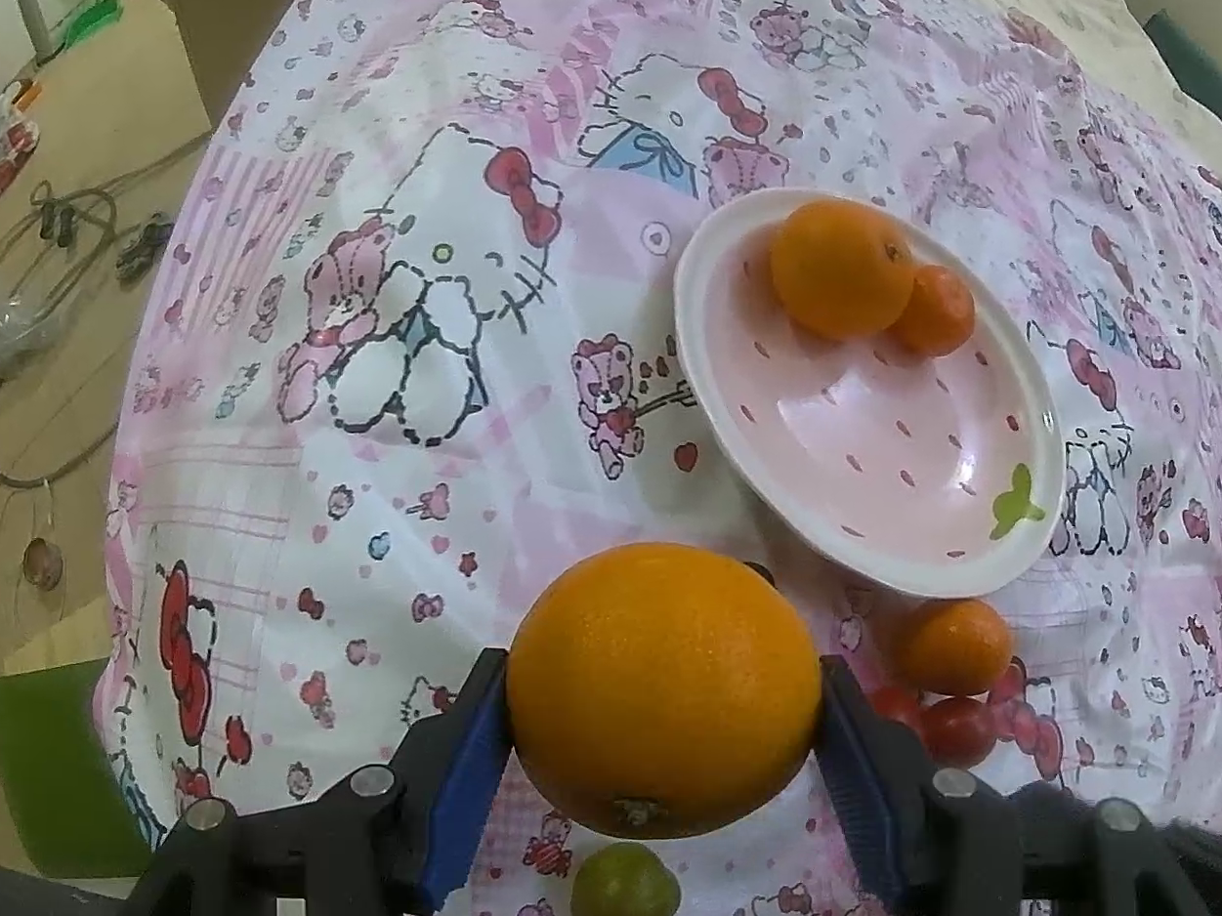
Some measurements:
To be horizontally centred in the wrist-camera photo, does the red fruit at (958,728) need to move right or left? left
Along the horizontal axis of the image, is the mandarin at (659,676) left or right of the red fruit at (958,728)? left
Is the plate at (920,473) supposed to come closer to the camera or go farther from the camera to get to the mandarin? closer
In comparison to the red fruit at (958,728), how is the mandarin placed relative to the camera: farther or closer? closer
